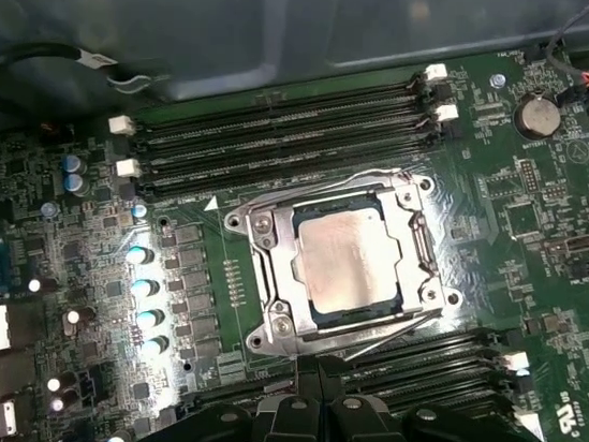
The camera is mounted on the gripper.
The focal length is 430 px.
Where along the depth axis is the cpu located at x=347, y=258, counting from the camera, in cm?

Roughly 19.3 centimetres

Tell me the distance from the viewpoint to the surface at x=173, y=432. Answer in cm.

Roughly 9.7 centimetres

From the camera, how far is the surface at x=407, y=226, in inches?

Roughly 7.8 inches

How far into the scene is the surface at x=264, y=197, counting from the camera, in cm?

Roughly 20.0 centimetres

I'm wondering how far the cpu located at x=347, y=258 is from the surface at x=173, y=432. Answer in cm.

Roughly 11.4 centimetres

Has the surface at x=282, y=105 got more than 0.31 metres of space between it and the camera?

No

